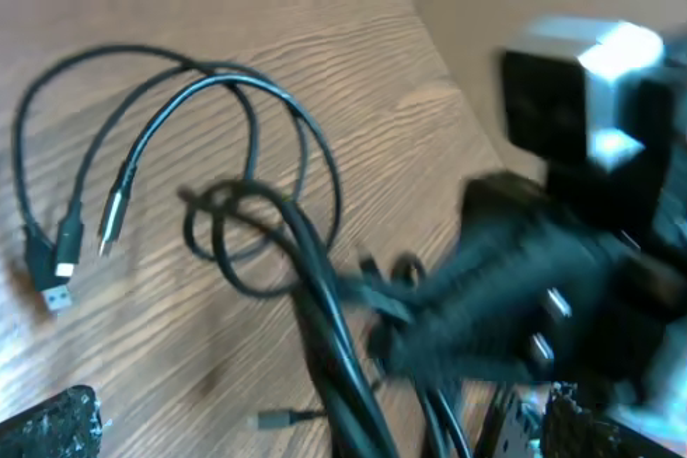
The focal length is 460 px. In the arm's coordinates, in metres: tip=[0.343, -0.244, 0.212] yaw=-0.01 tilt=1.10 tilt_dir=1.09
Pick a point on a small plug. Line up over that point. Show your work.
Small plug: pixel (69, 240)
Spot straight below the gripper: (51, 449)
Gap right in the image ≈ -0.027 m, after correcting for the viewing angle (in raw pixels, the point is right of the landing spot)
Gap up in the image ≈ 0.101 m
Image right, in the arm's axes = (cos(yaw), sin(yaw)) = (cos(-0.01), sin(-0.01)) = (1.000, -0.010)
Image up, in the arm's axes = (-sin(yaw), cos(yaw)) = (0.010, 1.000)
Move = gap right × image right + gap up × image up = -0.027 × (1.000, -0.010) + 0.101 × (0.010, 1.000) = (-0.026, 0.101) m
New position = tip + move = (0.343, -0.244) + (-0.026, 0.101) = (0.317, -0.143) m
Distance to move = √((-0.026)² + 0.101²) = 0.104 m
Lined up before moving (within 0.02 m)? 0.104 ≥ 0.02, so no
